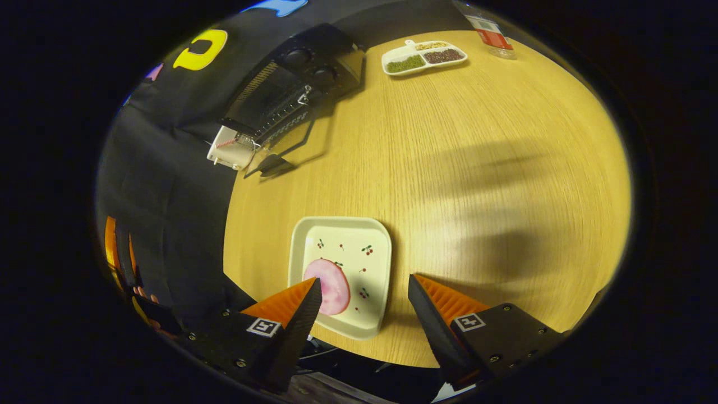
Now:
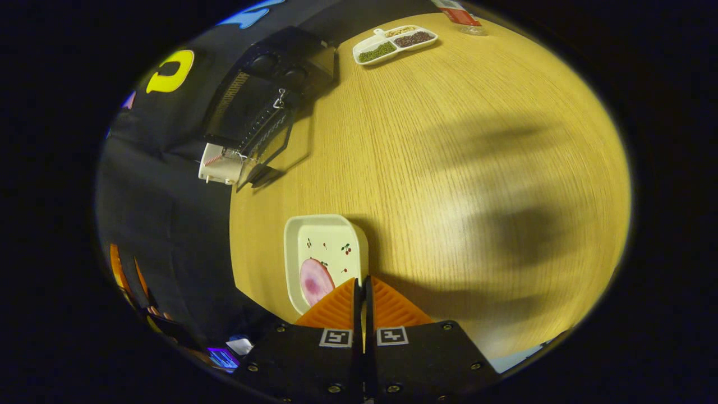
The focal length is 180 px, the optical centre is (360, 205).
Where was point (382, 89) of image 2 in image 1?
[406, 102]
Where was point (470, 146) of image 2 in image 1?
[478, 169]
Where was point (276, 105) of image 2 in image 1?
[300, 101]
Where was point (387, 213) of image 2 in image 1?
[394, 219]
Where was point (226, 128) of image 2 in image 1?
[244, 114]
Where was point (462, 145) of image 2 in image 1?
[471, 167]
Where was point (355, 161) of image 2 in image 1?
[370, 167]
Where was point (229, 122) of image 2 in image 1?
[247, 108]
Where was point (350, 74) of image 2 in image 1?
[375, 81]
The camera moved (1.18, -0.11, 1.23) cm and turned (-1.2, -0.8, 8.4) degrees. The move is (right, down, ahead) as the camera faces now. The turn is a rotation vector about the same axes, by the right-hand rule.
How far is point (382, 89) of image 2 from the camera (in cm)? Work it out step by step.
Match in image 1: (406, 102)
Lens distortion: too large to triangulate
Depth by eye ≈ 17.5 cm
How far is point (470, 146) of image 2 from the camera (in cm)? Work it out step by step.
Match in image 1: (478, 169)
Lens distortion: too large to triangulate
Depth by eye ≈ 11.6 cm
